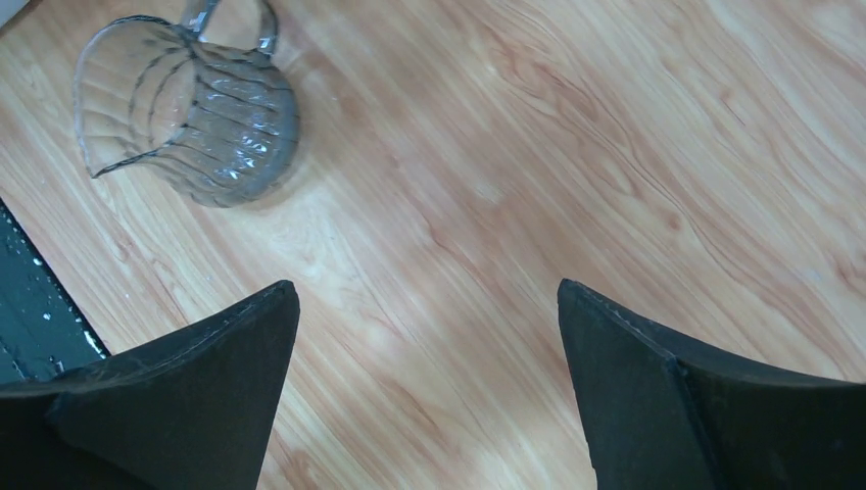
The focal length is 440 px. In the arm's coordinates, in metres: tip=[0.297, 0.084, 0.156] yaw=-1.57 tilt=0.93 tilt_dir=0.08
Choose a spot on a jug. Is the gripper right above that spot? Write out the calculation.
Jug: at (188, 104)
Where the gripper would land: (447, 280)
Gap right in the picture ≈ -0.129 m
Gap up in the picture ≈ 0.096 m
Picture right, in the arm's axes = (cos(yaw), sin(yaw)) = (cos(-1.57), sin(-1.57)) = (0.001, -1.000)
Picture up, in the arm's axes = (-sin(yaw), cos(yaw)) = (1.000, 0.001)
Move = gap right × picture right + gap up × picture up = -0.129 × (0.001, -1.000) + 0.096 × (1.000, 0.001) = (0.096, 0.129) m
New position = tip + move = (0.297, 0.084) + (0.096, 0.129) = (0.393, 0.213) m
Distance to move = √(0.096² + 0.129²) = 0.161 m
Lined up (within 0.02 m)? 0.161 ≥ 0.02, so no
